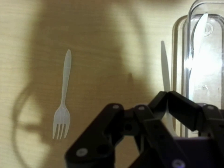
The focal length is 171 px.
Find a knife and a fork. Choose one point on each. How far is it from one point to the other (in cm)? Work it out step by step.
Knife: pixel (165, 70), depth ≈ 28.7 cm
Fork: pixel (62, 111), depth ≈ 28.9 cm
Difference in the image plane ≈ 18.7 cm
Depth difference = 28.9 - 28.7 = 0.2 cm
Straight-line distance = √(difference in the image plane² + depth difference²) = √(18.7² + 0.2²) = 18.7 cm
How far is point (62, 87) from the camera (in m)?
0.291
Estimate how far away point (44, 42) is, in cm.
29.5
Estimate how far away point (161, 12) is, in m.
0.291
